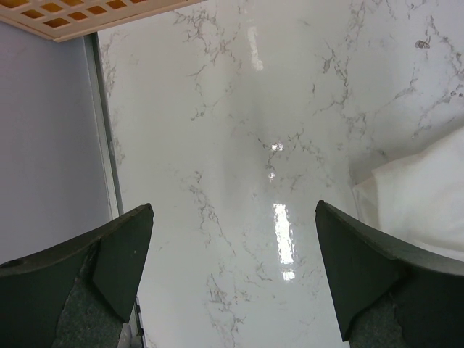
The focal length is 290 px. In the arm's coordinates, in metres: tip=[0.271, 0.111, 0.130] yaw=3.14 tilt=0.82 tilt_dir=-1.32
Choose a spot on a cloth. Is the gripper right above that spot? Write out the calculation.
Cloth: at (411, 199)
Where the gripper would land: (268, 183)
Gap right in the picture ~ 0.121 m
Gap up in the picture ~ -0.011 m
Picture right, in the arm's axes = (cos(yaw), sin(yaw)) = (cos(3.14), sin(3.14)) = (-1.000, 0.002)
Picture up, in the arm's axes = (-sin(yaw), cos(yaw)) = (-0.002, -1.000)
Move = gap right * picture right + gap up * picture up = 0.121 * (-1.000, 0.002) + (-0.011) * (-0.002, -1.000) = (-0.121, 0.011) m
New position = tip + move = (0.271, 0.111) + (-0.121, 0.011) = (0.150, 0.122) m
Distance to move = sqrt((-0.121)**2 + 0.011**2) = 0.121 m
Lined up (within 0.02 m)? 0.121 >= 0.02, so no
